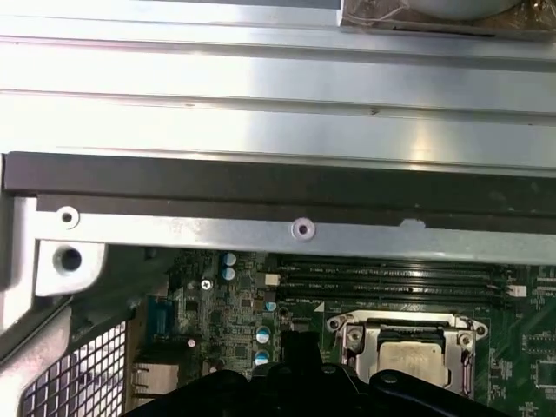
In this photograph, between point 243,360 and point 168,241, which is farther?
point 243,360

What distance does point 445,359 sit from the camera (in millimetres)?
210

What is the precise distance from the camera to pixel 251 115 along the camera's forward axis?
9.83 inches

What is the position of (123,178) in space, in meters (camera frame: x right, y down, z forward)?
(-0.032, -0.007, 0.072)

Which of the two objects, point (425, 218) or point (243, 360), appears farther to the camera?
point (243, 360)

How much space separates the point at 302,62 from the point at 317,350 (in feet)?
0.657

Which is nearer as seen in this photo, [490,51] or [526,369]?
[526,369]

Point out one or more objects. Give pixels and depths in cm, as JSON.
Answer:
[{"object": "chip", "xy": [417, 358], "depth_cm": 20.9}]

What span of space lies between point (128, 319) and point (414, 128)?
0.226 m

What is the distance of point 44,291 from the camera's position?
0.074 metres

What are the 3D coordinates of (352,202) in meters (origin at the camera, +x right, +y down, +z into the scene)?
(0.016, -0.002, 0.072)

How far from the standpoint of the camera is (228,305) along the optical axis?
0.219 m

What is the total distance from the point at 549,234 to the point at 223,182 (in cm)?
6.9

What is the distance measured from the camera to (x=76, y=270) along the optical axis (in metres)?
0.074

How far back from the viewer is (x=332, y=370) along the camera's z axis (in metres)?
0.112

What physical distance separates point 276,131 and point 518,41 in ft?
0.618

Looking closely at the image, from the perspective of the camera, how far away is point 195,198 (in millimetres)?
72

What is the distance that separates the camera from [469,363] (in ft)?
0.693
